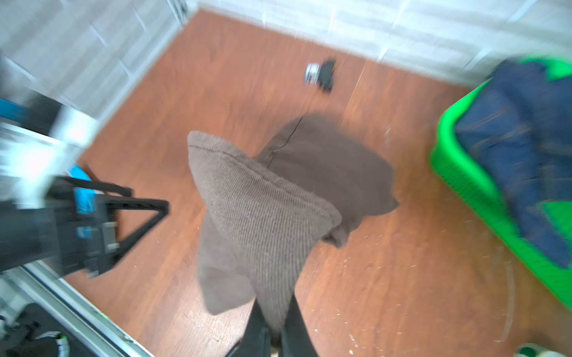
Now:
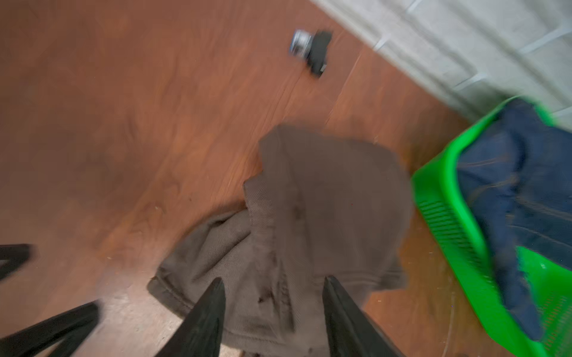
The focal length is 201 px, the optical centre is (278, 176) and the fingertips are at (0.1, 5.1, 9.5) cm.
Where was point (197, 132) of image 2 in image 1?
[246, 146]
